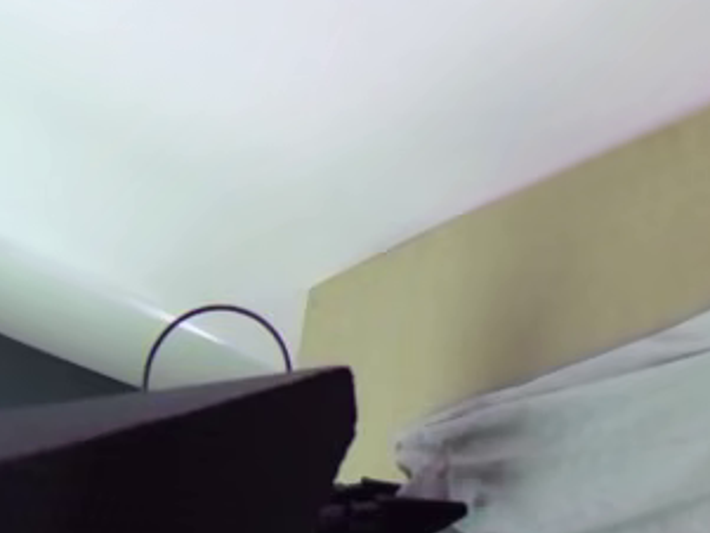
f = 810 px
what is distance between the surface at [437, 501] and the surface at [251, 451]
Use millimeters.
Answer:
Approximately 592 mm.
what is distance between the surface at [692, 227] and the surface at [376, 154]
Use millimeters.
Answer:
Approximately 337 mm.
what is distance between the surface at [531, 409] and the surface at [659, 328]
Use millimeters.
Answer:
Approximately 128 mm.
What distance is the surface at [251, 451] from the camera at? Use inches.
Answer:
Estimated at 3.5 in.
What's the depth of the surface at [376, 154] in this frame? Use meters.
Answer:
I'd estimate 0.805 m.
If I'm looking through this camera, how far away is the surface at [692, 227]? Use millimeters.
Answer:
576 mm.
